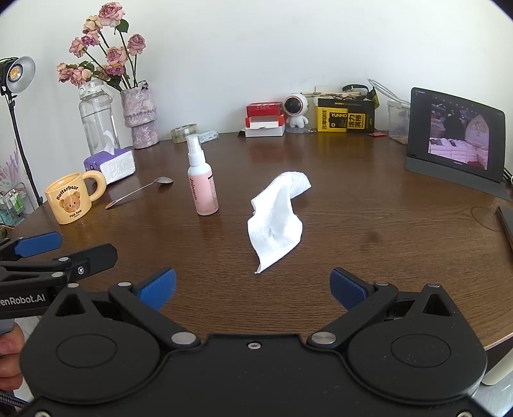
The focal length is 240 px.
Give your best guess for how wide the spray bottle is.
[A] 130 millimeters
[B] 19 millimeters
[C] 68 millimeters
[D] 36 millimeters

D

So which is further, the tissue pack or the white cloth?
[A] the tissue pack
[B] the white cloth

A

Estimate depth: the spray bottle.
[A] 147 millimeters
[B] 318 millimeters

B

What is the depth value of the mug?
[A] 363 millimeters
[B] 246 millimeters
[C] 536 millimeters
[D] 792 millimeters

A

